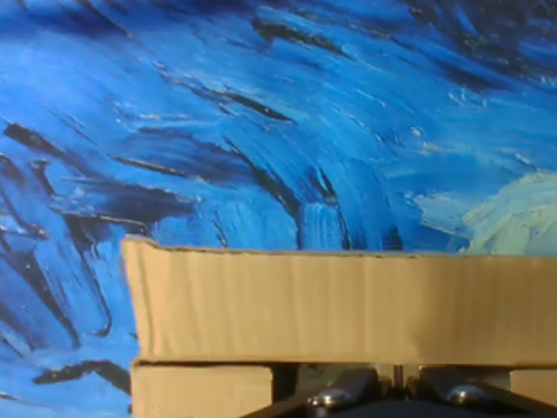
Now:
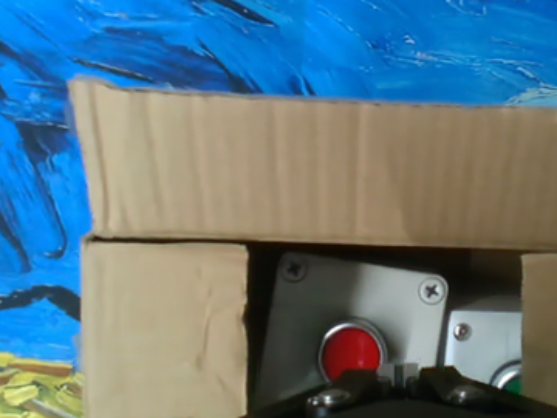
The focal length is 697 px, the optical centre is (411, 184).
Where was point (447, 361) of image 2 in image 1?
out of view
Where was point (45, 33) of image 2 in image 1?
[88, 134]
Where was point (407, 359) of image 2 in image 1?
out of view
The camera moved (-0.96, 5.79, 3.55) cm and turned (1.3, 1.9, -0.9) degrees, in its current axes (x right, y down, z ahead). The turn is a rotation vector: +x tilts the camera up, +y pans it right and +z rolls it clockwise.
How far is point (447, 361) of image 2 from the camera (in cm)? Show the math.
In image 1: out of view, so can't triangulate
Depth ≈ 30.7 cm
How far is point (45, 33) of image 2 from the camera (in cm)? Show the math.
In image 1: (88, 134)
Lens distortion: small
With the camera's turn undone = (88, 134) rotated by (-1.3, -1.9, 0.9) degrees = (61, 144)
Shift in y = 144 - 33 = 111 px
Pixels from centre = 144 - 184 = -40 px
Depth = (focal length · move down - pixels from centre · move ahead) / shift = (697 · 5.79 - (-40) · 3.55) / 111 = (4035.63 - (-142)) / 111 = 4177.63 / 111 = 37.6 cm
